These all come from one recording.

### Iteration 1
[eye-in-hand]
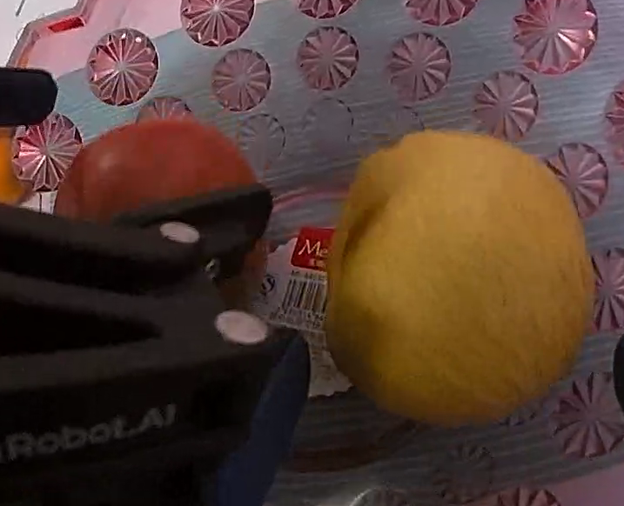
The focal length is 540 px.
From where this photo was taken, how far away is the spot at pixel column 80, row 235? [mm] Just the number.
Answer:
76
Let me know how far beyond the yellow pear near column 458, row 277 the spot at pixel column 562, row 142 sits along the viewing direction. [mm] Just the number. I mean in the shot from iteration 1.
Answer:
45
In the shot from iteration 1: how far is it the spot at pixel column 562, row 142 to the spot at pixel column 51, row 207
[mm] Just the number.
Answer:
175

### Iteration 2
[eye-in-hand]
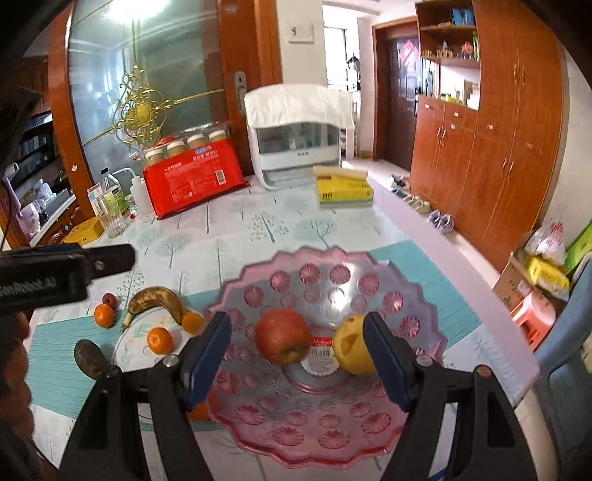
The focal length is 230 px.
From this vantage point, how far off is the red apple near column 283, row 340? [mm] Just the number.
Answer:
226
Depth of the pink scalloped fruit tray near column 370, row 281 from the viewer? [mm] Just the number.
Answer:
292
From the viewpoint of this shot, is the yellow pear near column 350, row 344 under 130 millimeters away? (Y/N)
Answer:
N.
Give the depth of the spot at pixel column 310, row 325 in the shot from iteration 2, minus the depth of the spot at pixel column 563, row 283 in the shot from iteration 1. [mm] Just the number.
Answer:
205
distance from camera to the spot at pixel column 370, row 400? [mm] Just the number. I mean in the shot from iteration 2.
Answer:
195
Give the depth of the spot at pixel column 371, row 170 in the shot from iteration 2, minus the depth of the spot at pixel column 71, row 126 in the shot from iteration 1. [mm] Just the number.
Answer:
2510
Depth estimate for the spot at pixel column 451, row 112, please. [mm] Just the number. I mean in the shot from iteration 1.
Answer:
164
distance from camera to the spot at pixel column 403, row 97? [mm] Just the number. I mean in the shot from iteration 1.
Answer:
172
